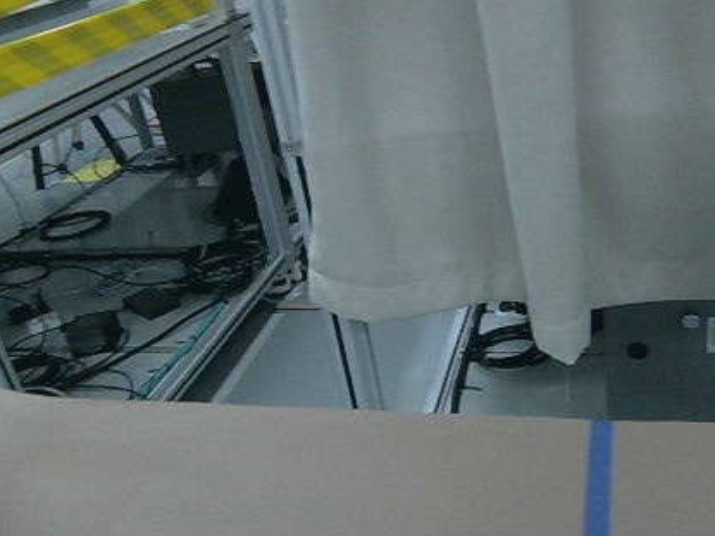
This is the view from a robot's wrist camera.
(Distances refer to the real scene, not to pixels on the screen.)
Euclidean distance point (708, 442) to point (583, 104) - 595 mm
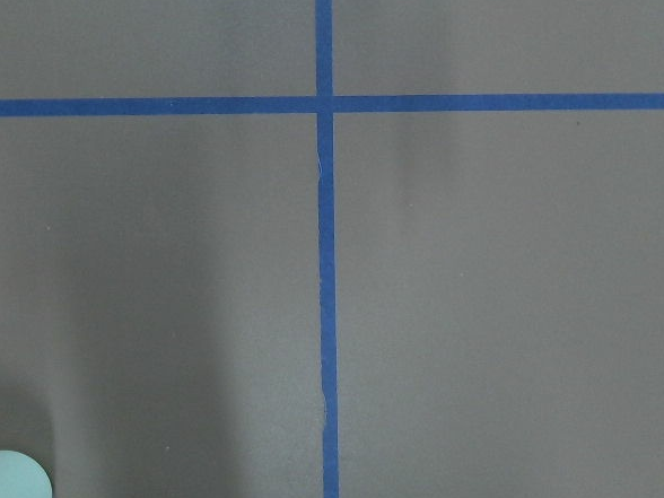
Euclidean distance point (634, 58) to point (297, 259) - 247 mm
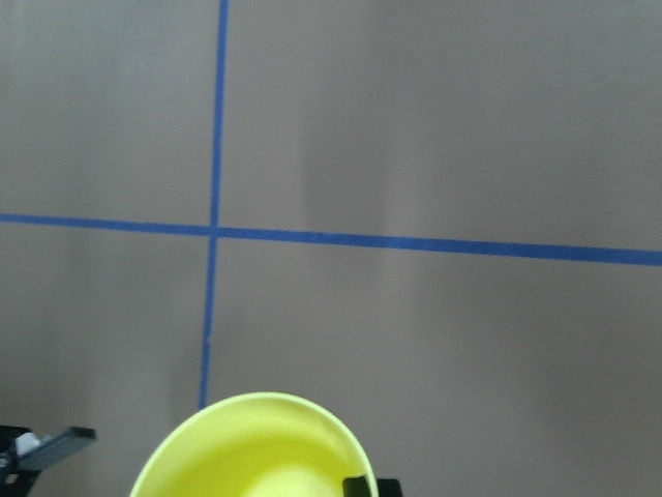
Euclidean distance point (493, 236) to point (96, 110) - 434 mm
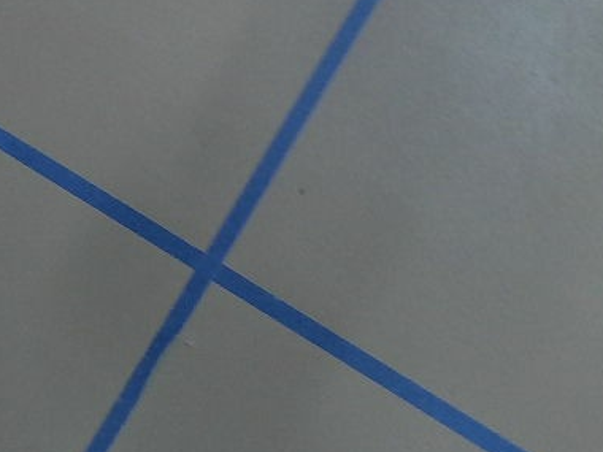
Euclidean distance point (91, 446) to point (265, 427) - 88 mm
